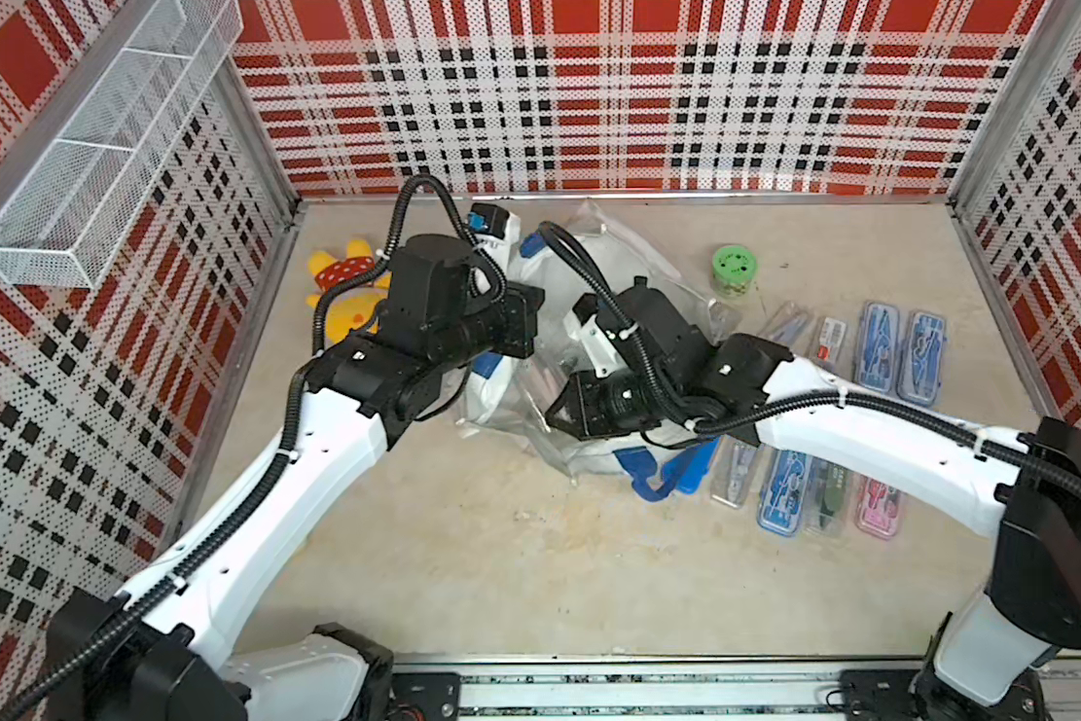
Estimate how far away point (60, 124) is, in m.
0.717
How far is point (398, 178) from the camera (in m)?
1.257
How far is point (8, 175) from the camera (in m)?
0.669
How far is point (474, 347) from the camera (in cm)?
65.1
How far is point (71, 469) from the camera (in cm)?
77.0
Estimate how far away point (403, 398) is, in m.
0.544
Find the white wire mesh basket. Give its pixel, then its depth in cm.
(63, 223), 69.5 cm
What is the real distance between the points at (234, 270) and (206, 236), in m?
0.094
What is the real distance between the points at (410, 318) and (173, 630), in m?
0.255
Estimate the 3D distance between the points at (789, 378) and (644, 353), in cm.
11.9
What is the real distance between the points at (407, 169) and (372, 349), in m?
0.737
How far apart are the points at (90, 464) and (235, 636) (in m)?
0.494
